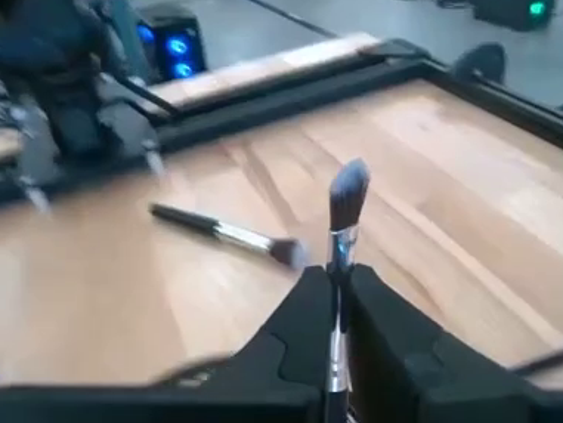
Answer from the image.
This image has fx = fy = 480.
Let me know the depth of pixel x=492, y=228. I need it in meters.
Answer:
0.338 meters
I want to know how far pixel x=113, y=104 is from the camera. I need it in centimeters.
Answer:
46.4 centimeters
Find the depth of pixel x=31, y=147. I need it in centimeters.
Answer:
46.2 centimeters
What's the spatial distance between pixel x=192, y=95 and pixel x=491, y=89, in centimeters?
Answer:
33.6 centimeters
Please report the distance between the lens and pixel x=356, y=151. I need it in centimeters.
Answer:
44.6 centimeters
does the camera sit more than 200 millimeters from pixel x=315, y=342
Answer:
no
